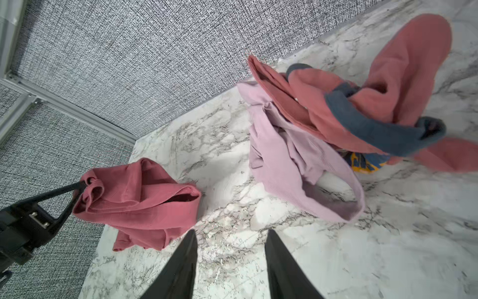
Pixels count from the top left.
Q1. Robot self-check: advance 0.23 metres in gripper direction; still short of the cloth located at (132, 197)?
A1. No.

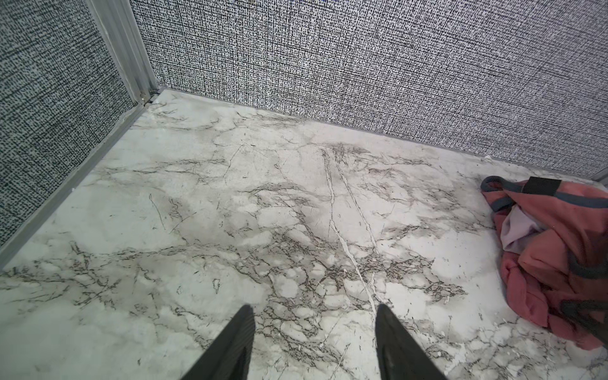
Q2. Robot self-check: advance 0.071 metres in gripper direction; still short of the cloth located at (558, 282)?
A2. Yes.

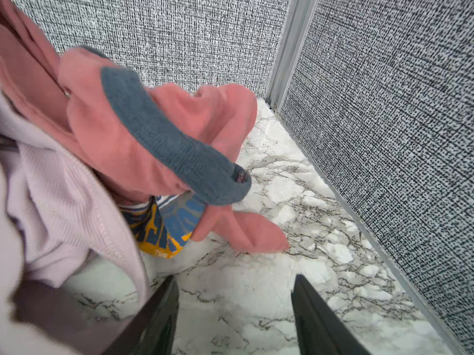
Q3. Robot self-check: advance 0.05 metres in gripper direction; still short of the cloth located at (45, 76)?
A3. Yes.

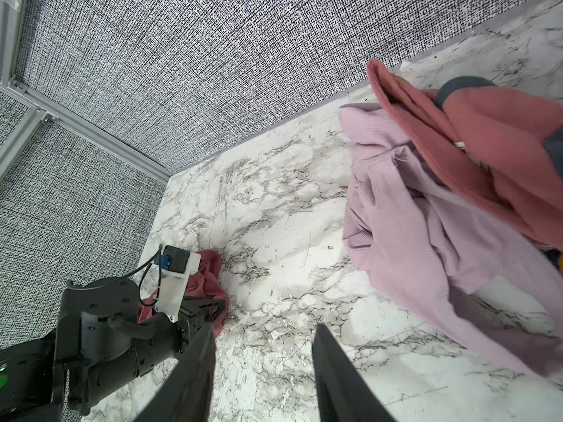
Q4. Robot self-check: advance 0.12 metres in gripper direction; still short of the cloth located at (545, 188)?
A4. No.

